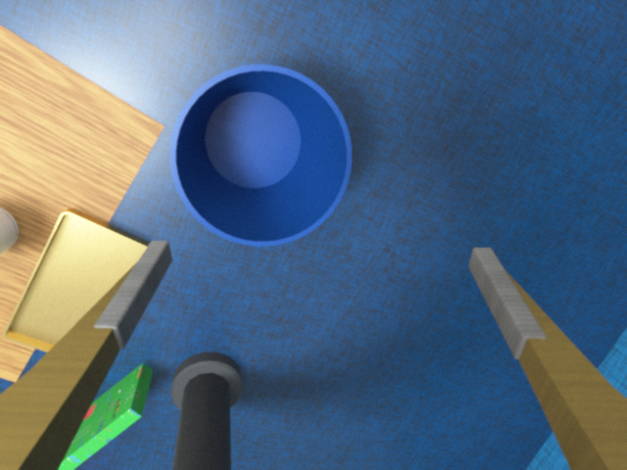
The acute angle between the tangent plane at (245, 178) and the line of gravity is 90 deg.
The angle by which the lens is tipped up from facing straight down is 24 deg.
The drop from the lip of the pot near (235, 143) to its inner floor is 12.4 cm.
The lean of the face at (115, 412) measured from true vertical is 0 deg.
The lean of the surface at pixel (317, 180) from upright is 8 deg.
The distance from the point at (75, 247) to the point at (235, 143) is 20.8 cm.
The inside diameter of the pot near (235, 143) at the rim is 13.9 cm.
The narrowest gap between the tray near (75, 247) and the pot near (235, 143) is 10.0 cm.
